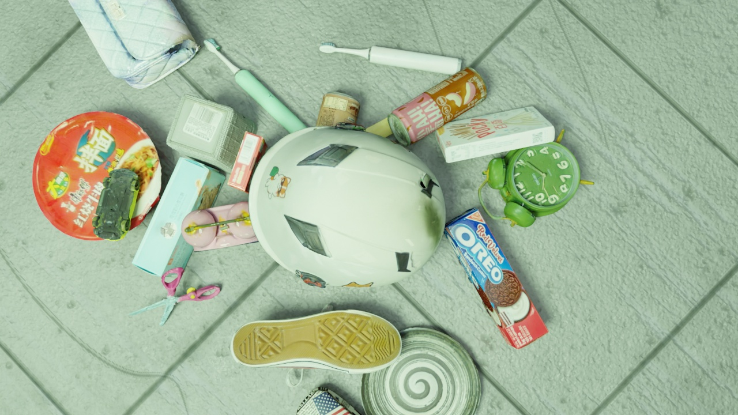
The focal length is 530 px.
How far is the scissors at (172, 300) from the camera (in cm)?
78.2
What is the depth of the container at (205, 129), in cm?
77.7
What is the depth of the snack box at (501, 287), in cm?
78.1
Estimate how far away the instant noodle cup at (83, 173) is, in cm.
80.4
